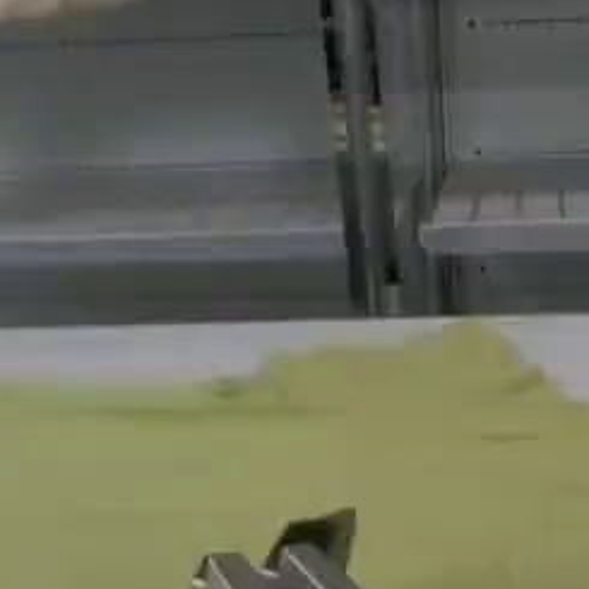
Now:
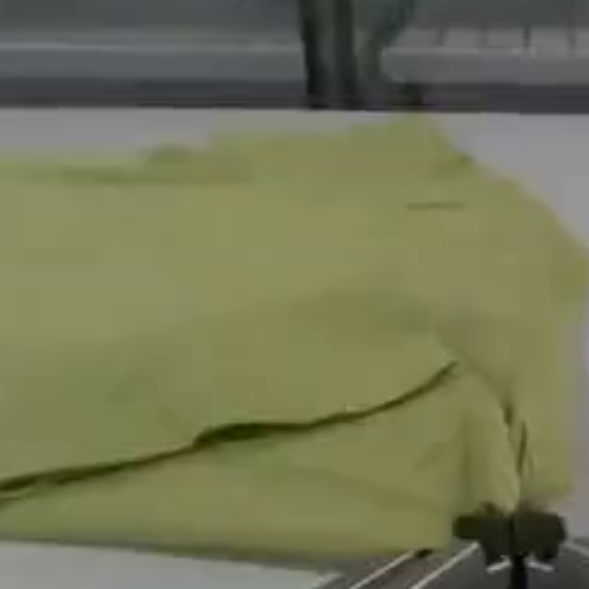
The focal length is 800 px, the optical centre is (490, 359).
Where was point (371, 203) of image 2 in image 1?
[441, 436]
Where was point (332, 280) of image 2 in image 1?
[411, 543]
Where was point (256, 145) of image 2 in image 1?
[314, 366]
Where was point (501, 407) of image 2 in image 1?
out of view
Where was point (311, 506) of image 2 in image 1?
out of view
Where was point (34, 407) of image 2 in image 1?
out of view
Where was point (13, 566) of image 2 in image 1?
out of view
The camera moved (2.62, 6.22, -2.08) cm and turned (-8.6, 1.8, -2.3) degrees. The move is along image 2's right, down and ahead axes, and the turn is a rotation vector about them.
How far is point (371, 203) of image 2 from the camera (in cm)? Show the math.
Match in image 1: (441, 436)
Lens distortion: small
Without the rotation = (441, 436) rotated by (8.6, -1.8, 2.3) degrees = (415, 313)
Shift in y = 313 - 203 = 110 px
Pixels from centre = 313 - 359 = -46 px
Depth = (focal length * move down - pixels from centre * move ahead) / shift = (800 * 6.22 - (-46) * (-2.08)) / 110 = (4976 - 95.68) / 110 = 4880.32 / 110 = 44.4 cm
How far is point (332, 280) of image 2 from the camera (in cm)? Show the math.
Match in image 1: (411, 543)
Lens distortion: small
Without the rotation = (411, 543) rotated by (8.6, -1.8, 2.3) degrees = (383, 417)
Shift in y = 417 - 280 = 137 px
Pixels from centre = 417 - 359 = 58 px
Depth = (focal length * move down - pixels from centre * move ahead) / shift = (800 * 6.22 - 58 * (-2.08)) / 137 = (4976 - (-120.64)) / 137 = 5096.64 / 137 = 37.2 cm
